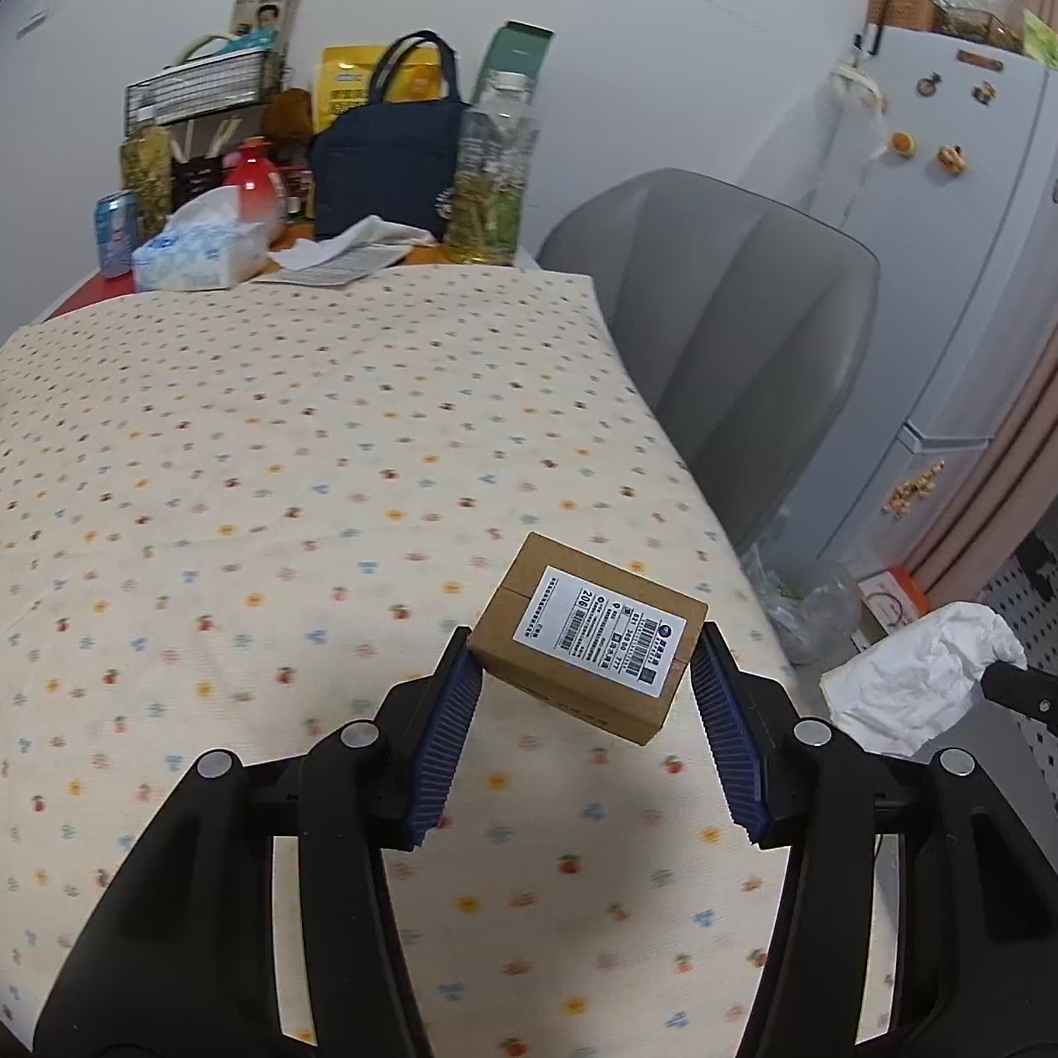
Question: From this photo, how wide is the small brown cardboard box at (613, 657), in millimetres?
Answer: 44 mm

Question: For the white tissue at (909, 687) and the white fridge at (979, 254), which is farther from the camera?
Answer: the white fridge

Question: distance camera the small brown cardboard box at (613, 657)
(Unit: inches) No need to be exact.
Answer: 4 in

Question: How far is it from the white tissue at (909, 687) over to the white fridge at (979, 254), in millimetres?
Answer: 912 mm

